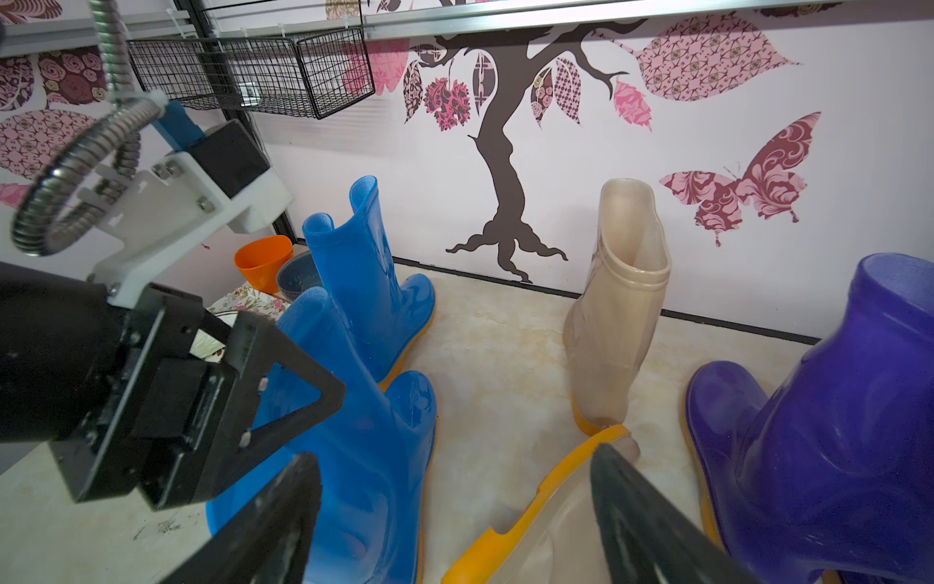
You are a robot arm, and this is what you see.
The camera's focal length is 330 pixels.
L/R offset to the beige boot at (611, 321) from the tips?
=> 0.142 m right.
Is the blue rain boot at (390, 311) sitting left or right of the fingertips?
=> Left.
I need to center on the purple rain boot at (815, 461). Shift left or right?
=> Right.
Report the depth value at the blue rain boot at (390, 311).
=> 0.471 m.
